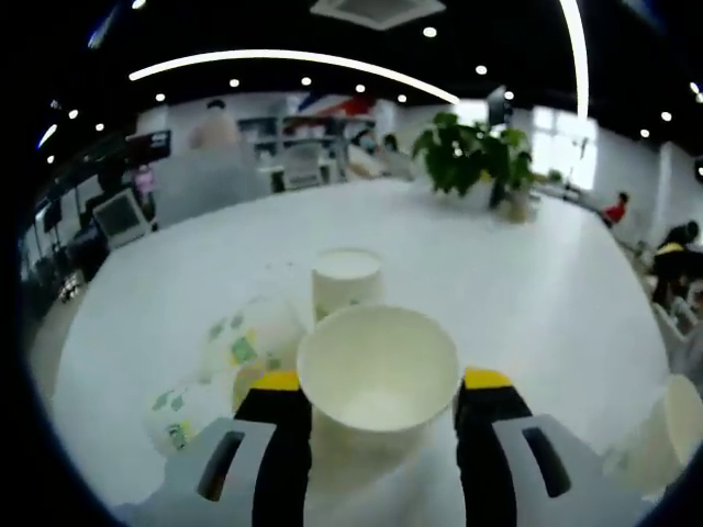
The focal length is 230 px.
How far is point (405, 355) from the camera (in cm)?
11.4
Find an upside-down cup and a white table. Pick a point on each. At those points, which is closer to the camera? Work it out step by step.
Upside-down cup: at (347, 281), depth ~ 15.0 cm
White table: at (527, 264), depth ~ 36.5 cm
Depths: 15.0 < 36.5
Closer to the camera: upside-down cup
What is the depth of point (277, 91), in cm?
359.1
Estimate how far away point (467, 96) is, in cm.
430.7
